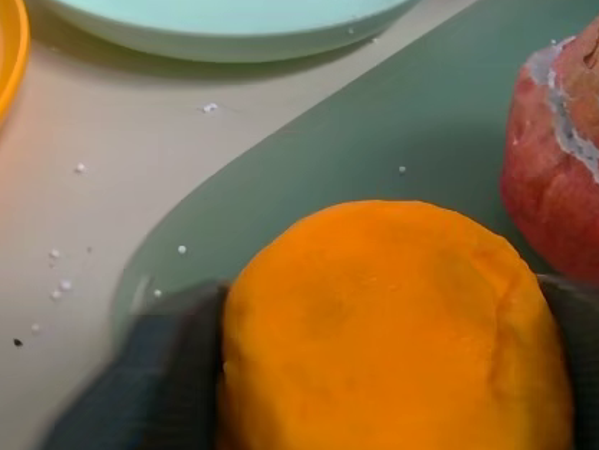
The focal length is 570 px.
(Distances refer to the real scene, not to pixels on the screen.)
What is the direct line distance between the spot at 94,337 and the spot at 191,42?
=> about 10.3 centimeters
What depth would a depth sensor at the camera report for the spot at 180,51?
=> about 19.8 centimeters
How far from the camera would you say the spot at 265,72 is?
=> about 21.3 centimeters
